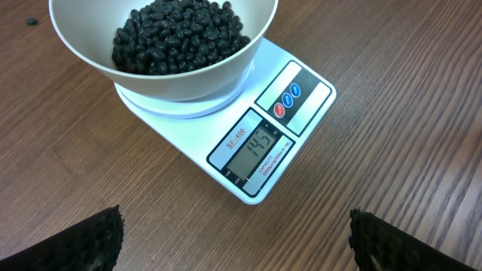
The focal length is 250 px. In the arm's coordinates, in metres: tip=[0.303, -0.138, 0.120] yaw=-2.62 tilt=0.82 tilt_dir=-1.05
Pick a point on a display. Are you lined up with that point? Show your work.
Display: at (261, 140)
Where the gripper would land if it went straight down: (240, 226)
Error right in the image ~ 0.019 m
Error up in the image ~ 0.077 m
Image right, in the arm's axes = (cos(yaw), sin(yaw)) = (cos(-2.62), sin(-2.62)) = (-0.867, -0.498)
Image up, in the arm's axes = (-sin(yaw), cos(yaw)) = (0.498, -0.867)
Move = error right * image right + error up * image up = 0.019 * (-0.867, -0.498) + 0.077 * (0.498, -0.867) = (0.022, -0.076) m
New position = tip + move = (0.303, -0.138) + (0.022, -0.076) = (0.325, -0.214) m
Distance to move = sqrt(0.022**2 + (-0.076)**2) = 0.079 m
Lined up (within 0.02 m)? 0.079 >= 0.02, so no
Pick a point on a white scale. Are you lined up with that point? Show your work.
White scale: at (239, 129)
Where the gripper would land if it went straight down: (240, 226)
Error right in the image ~ -0.002 m
Error up in the image ~ 0.087 m
Image right, in the arm's axes = (cos(yaw), sin(yaw)) = (cos(-2.62), sin(-2.62)) = (-0.867, -0.498)
Image up, in the arm's axes = (-sin(yaw), cos(yaw)) = (0.498, -0.867)
Move = error right * image right + error up * image up = -0.002 * (-0.867, -0.498) + 0.087 * (0.498, -0.867) = (0.045, -0.074) m
New position = tip + move = (0.303, -0.138) + (0.045, -0.074) = (0.348, -0.212) m
Distance to move = sqrt(0.045**2 + (-0.074)**2) = 0.087 m
Lined up (within 0.02 m)? 0.087 >= 0.02, so no
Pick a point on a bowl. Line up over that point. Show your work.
Bowl: at (87, 19)
Where the gripper would land if it went straight down: (240, 226)
Error right in the image ~ -0.131 m
Error up in the image ~ 0.163 m
Image right, in the arm's axes = (cos(yaw), sin(yaw)) = (cos(-2.62), sin(-2.62)) = (-0.867, -0.498)
Image up, in the arm's axes = (-sin(yaw), cos(yaw)) = (0.498, -0.867)
Move = error right * image right + error up * image up = -0.131 * (-0.867, -0.498) + 0.163 * (0.498, -0.867) = (0.195, -0.076) m
New position = tip + move = (0.303, -0.138) + (0.195, -0.076) = (0.498, -0.214) m
Distance to move = sqrt(0.195**2 + (-0.076)**2) = 0.209 m
Lined up before moving (within 0.02 m)? 0.209 >= 0.02, so no
